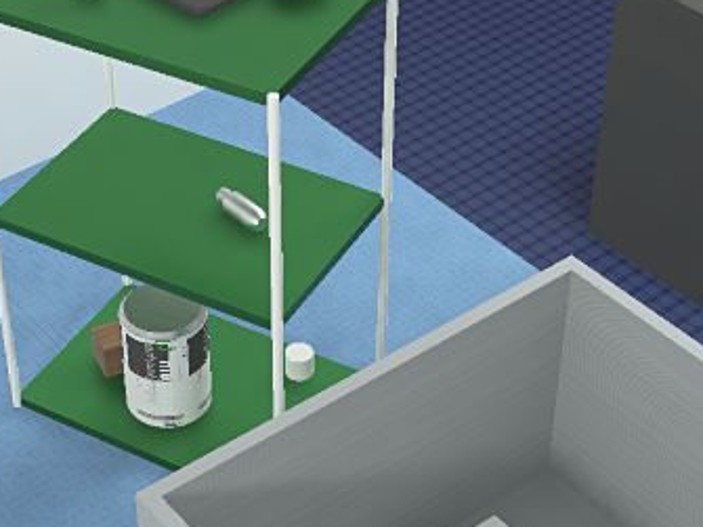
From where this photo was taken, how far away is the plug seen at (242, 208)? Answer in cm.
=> 135 centimetres
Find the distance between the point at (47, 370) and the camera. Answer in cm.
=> 153 centimetres
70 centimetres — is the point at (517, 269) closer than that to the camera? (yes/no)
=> no
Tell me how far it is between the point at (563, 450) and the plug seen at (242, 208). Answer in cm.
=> 33 centimetres
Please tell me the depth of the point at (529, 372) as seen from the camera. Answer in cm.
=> 136 centimetres
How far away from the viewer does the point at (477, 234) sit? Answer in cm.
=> 170 centimetres
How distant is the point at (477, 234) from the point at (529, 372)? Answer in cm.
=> 36 centimetres
